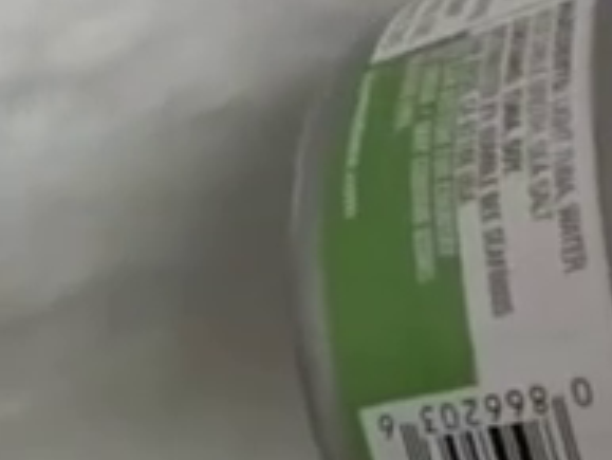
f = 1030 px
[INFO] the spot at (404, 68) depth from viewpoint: 9.7 cm
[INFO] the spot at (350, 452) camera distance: 9.0 cm
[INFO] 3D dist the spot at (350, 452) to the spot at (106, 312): 3.3 cm
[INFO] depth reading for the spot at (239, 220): 11.7 cm
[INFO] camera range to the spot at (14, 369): 10.5 cm
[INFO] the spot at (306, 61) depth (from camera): 12.1 cm
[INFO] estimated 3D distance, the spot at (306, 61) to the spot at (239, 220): 2.0 cm
